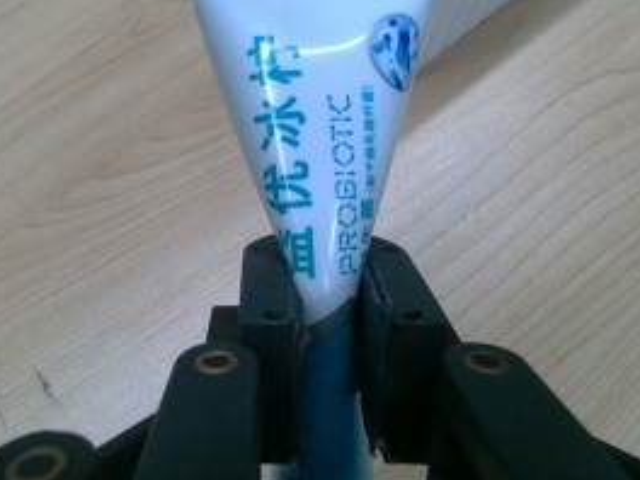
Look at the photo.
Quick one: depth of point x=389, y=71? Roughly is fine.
roughly 8 centimeters
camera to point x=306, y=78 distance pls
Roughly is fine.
roughly 8 centimeters
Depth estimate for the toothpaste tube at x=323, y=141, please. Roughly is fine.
roughly 8 centimeters
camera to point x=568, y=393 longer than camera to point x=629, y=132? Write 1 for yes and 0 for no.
0
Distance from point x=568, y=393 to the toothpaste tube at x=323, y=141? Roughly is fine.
roughly 17 centimeters
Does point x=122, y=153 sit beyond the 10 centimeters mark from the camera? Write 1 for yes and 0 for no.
1
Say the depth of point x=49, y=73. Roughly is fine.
roughly 23 centimeters
